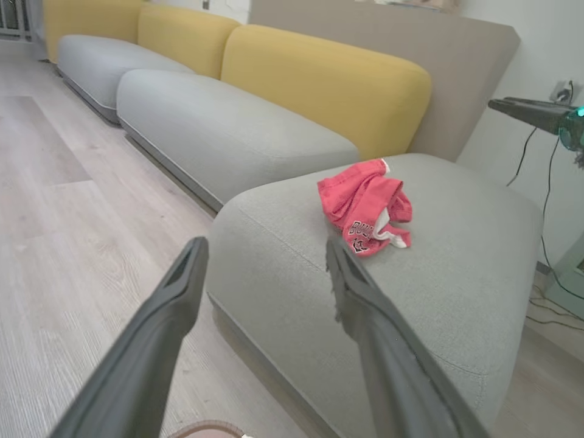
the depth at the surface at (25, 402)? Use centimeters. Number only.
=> 49.3
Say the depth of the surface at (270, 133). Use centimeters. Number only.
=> 100.3
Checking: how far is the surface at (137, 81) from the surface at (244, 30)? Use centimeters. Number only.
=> 73.7
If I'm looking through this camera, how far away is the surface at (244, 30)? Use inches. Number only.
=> 66.8
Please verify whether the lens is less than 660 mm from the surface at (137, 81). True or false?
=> false
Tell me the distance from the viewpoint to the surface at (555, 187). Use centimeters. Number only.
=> 129.8
